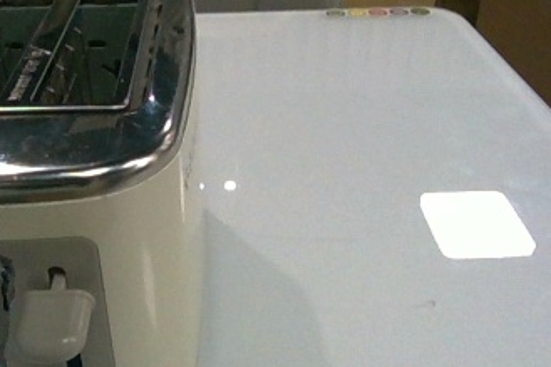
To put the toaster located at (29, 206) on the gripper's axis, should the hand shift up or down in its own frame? down
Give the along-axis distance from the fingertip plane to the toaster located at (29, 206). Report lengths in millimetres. 123
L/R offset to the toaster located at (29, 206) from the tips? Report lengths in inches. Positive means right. -2.9
